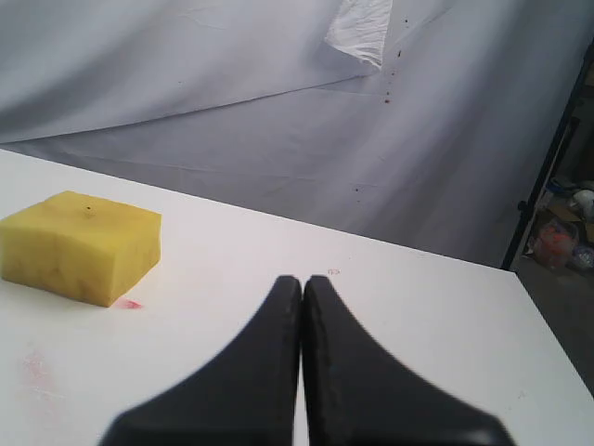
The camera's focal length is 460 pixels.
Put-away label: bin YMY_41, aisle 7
What's the lateral misalignment of the sponge near (78, 246) relative to the jaws? No need to be exact. Write numbers in words.
Answer:
Left: one hundred eighty millimetres
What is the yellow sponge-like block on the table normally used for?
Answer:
It is normally used for wiping and cleaning surfaces.
Tool tip moves 490 millimetres along its heading. Still short of the sponge near (78, 246) afterwards?
Answer:
No
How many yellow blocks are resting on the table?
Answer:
Just one.
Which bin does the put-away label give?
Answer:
The label gives bin YMY_41.
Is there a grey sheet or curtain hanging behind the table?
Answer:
Yes, a grey sheet hangs behind the table.
